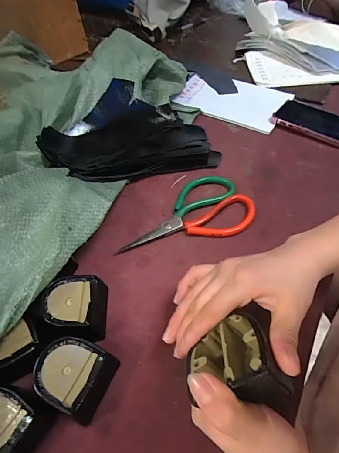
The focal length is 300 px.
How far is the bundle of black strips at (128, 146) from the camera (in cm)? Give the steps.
Opposite edges: (46, 159), (206, 133)
True size ≈ 26.1 cm
Apparent size = √((206 - 46)² + (159 - 133)²) = 162 px
Distance = focal length · true size / apparent size = 300 · 26.1 / 162 = 48.3 cm
